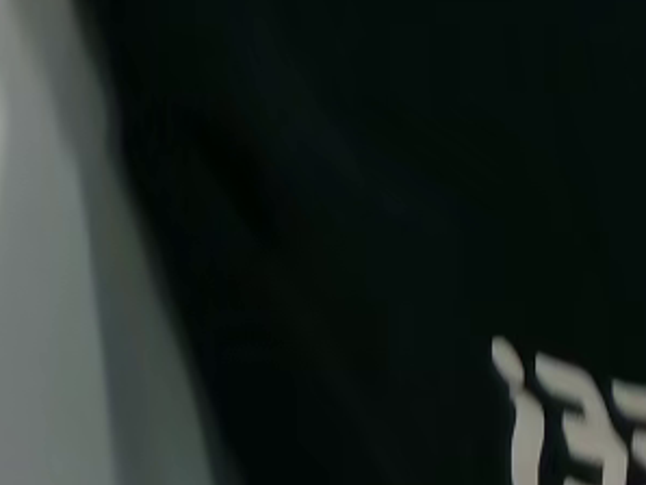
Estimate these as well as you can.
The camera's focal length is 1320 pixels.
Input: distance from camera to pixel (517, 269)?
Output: Approximately 39.2 cm.
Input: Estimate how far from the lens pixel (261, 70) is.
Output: Approximately 31.6 cm.
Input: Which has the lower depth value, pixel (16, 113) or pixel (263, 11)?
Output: Pixel (16, 113).
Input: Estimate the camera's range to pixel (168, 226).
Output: Approximately 27.0 cm.
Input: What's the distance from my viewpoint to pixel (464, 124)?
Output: Approximately 41.2 cm.
